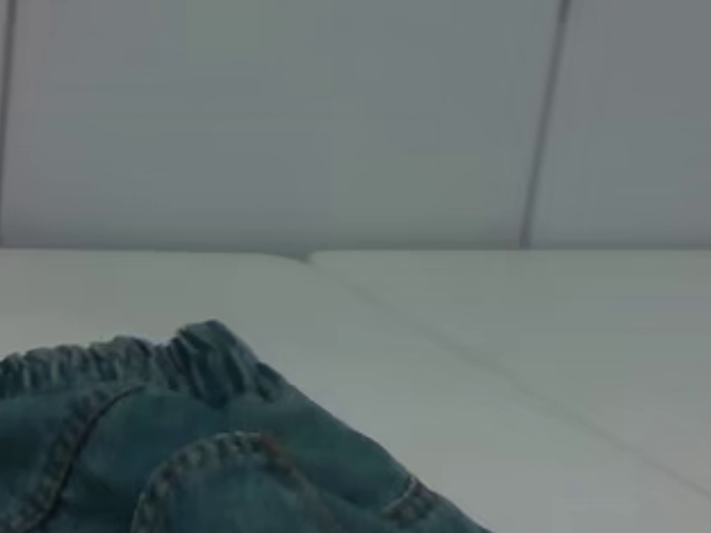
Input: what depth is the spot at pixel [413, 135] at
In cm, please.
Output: roughly 91.5cm
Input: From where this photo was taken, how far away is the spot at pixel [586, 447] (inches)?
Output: roughly 24.5in
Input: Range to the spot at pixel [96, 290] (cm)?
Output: roughly 75.6cm
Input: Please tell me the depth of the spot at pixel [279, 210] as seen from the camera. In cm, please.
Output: roughly 89.0cm
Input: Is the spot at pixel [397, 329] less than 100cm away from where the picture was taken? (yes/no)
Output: yes
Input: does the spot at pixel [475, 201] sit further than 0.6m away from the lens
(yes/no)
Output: yes
